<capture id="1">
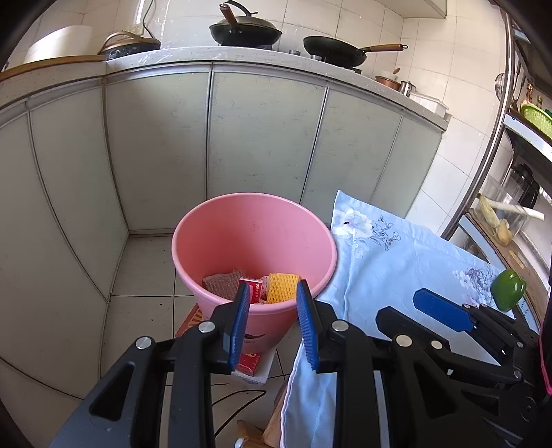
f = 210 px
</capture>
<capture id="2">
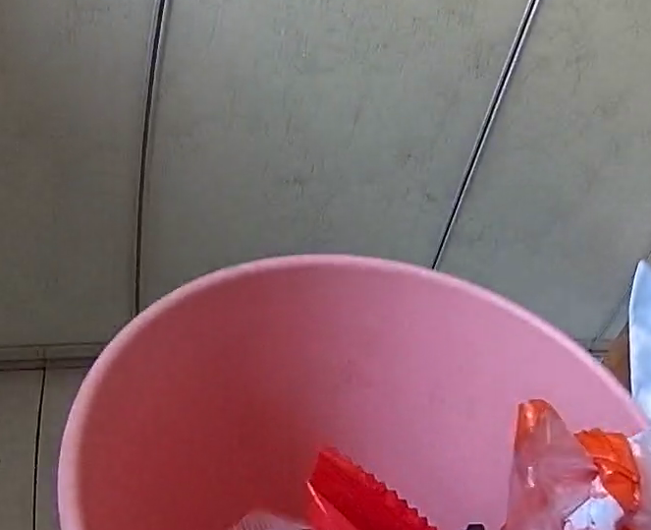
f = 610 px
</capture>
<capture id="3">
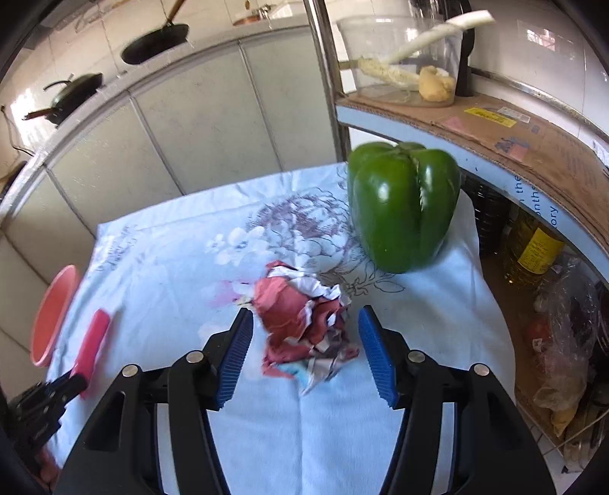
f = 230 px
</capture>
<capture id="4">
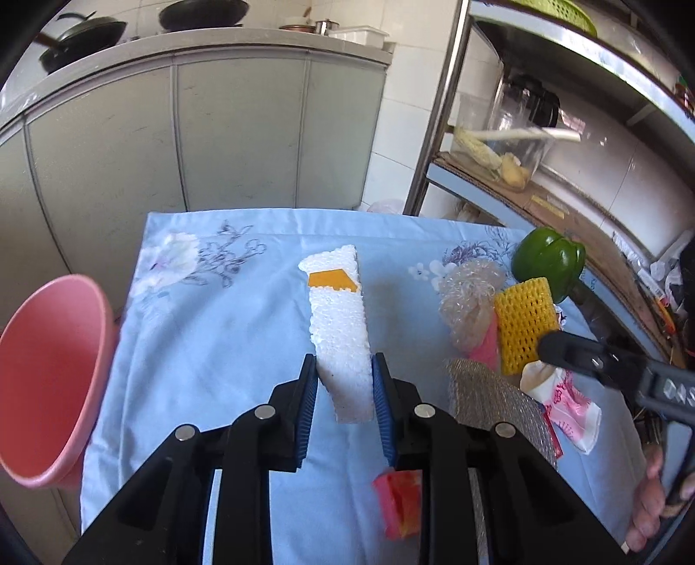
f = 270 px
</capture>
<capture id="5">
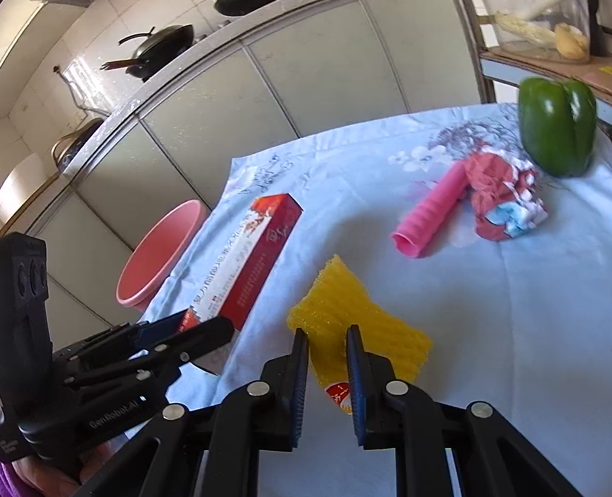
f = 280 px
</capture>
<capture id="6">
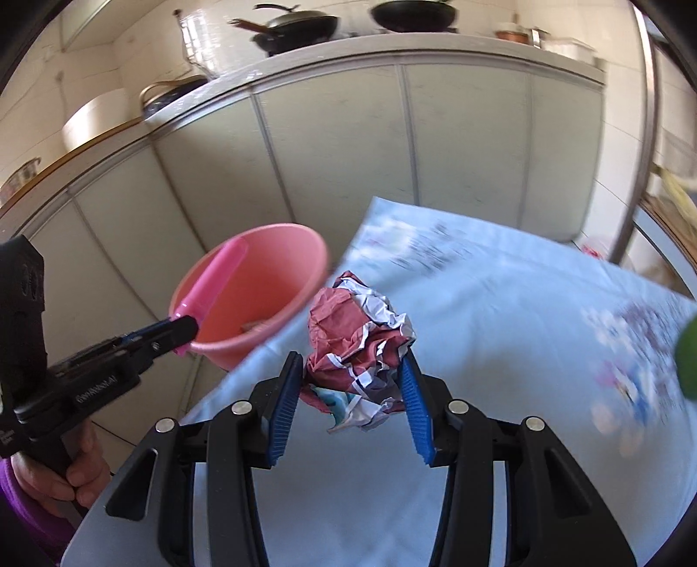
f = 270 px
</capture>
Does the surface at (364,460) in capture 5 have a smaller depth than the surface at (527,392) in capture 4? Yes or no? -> Yes.
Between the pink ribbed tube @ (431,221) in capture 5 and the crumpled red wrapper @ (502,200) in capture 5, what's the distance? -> Roughly 5.6 centimetres.
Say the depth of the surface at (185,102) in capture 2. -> Roughly 62.3 centimetres.
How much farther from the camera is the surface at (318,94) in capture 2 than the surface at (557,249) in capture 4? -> 43.1 centimetres.
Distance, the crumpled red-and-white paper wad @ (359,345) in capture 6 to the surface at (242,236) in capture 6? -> Roughly 34.8 centimetres.
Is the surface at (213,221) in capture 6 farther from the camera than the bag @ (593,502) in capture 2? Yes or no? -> Yes.
